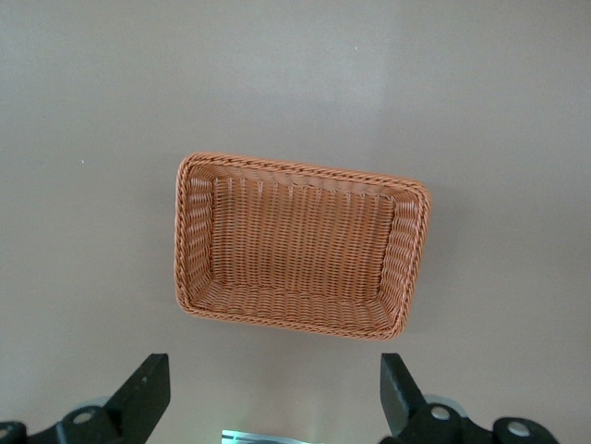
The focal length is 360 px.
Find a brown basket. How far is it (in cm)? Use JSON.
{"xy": [290, 245], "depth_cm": 55.7}
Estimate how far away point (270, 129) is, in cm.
51.9
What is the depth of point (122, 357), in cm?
63.4
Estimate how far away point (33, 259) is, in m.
0.59
